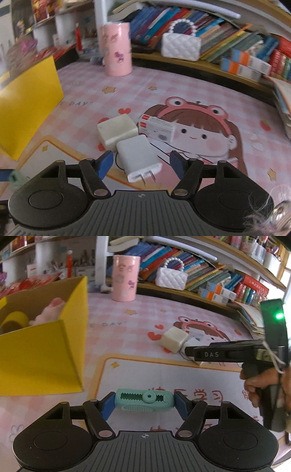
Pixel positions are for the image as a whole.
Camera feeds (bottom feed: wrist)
Give the 3D distance separating the yellow box at (41, 352) and the mint green eraser case at (144, 400). (in inches) Just the number.

4.7

Looking at this photo, what's the depth of the counter at (190, 379)? (in inches) Just the number.

9.3

what depth is the mint green eraser case at (144, 400) at
(in inches) Just the number.

5.0

What's the z-distance of the yellow box at (41, 352) from the camera? (in inches) Just the number.

4.5

Give me the range from the camera to the spot at pixel (199, 328). (in inches) Just the number.

15.2

In terms of distance to the camera, which is greater: the spot at pixel (117, 399) or the spot at pixel (75, 297)?

spot at pixel (75, 297)

